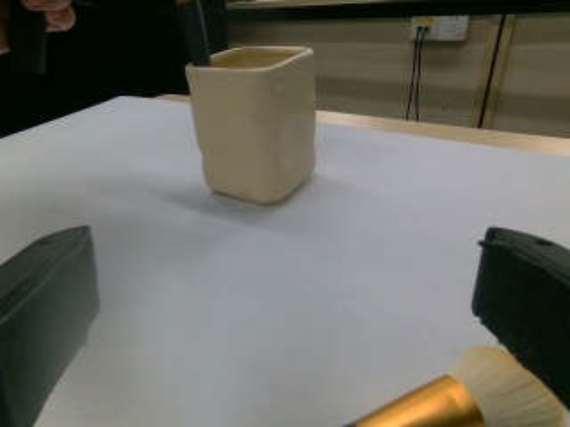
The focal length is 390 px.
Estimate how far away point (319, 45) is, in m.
1.531
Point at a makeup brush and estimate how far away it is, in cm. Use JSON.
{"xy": [488, 395], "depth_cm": 14.6}
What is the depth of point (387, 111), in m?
1.503
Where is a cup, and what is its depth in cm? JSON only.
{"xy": [253, 91], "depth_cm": 26.3}
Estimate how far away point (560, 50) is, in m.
1.146
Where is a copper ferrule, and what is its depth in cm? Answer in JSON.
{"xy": [439, 404], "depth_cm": 14.8}
